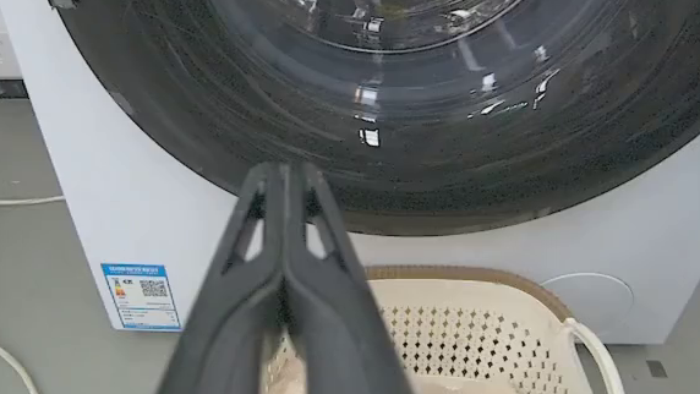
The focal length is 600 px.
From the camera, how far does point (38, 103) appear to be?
1.577 feet

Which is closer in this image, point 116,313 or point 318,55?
point 318,55

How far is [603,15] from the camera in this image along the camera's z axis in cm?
42.0

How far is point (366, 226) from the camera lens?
503 millimetres

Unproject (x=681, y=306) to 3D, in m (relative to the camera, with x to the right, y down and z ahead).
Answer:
(0.334, 0.110, 0.642)

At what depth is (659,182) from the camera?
20.76 inches

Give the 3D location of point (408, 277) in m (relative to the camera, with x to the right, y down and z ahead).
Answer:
(0.055, 0.077, 0.598)

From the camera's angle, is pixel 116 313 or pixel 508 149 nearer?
pixel 508 149

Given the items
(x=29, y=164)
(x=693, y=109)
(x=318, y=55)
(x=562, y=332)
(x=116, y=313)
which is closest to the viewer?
(x=693, y=109)

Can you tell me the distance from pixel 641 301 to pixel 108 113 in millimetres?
545

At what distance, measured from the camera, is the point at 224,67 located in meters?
0.444

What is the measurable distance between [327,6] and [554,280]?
0.351 meters

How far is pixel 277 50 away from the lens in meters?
0.473

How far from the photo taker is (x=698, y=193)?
53.6cm

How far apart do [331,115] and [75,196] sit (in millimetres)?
262

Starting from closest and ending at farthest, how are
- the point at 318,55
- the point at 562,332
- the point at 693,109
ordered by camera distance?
the point at 693,109 → the point at 318,55 → the point at 562,332

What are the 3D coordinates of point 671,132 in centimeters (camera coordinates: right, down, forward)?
(22.5, -4.6, 43.6)

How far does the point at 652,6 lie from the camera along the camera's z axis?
1.287 feet

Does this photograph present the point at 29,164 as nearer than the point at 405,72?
No

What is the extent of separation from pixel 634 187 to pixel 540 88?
5.97 inches

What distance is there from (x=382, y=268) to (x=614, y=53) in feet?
0.942

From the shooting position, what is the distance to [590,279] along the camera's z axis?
611mm

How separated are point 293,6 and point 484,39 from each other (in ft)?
0.498
